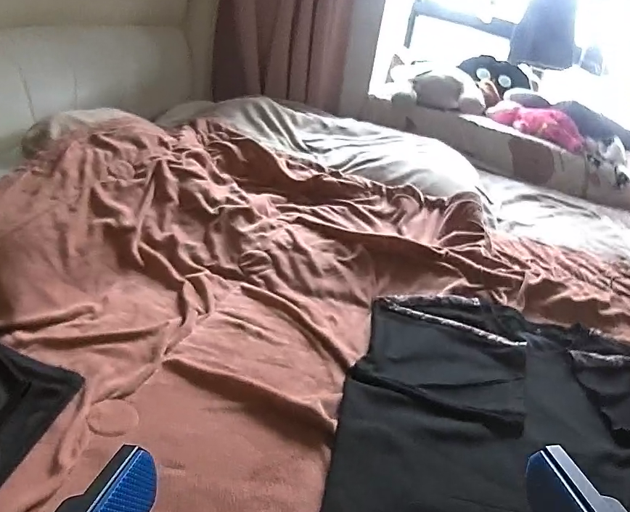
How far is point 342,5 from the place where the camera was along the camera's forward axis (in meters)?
1.482

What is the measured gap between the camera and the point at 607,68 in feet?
6.082

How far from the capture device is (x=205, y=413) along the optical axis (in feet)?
1.366

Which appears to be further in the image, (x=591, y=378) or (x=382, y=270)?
(x=382, y=270)

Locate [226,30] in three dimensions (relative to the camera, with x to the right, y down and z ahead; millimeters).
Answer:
(-347, -892, 1567)

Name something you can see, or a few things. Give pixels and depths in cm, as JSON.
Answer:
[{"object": "black garment", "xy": [451, 504], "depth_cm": 34.6}, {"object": "windowsill", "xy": [530, 158], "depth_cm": 158.3}]

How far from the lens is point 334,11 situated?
1478mm

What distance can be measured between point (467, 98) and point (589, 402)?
135.8 cm

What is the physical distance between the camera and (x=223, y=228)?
0.762 meters

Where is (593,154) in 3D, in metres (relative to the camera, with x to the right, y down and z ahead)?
(1.116, -0.451, 1.536)

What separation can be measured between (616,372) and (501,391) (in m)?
0.247

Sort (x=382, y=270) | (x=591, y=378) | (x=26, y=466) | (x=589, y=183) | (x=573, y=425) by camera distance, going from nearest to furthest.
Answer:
(x=26, y=466)
(x=573, y=425)
(x=591, y=378)
(x=382, y=270)
(x=589, y=183)

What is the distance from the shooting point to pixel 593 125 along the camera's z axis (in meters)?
1.606

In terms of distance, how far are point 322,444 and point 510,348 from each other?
339mm

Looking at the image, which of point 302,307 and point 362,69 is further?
point 362,69

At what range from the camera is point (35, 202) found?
1.884 feet

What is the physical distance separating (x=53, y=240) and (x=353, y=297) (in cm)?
45.7

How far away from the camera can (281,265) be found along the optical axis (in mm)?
708
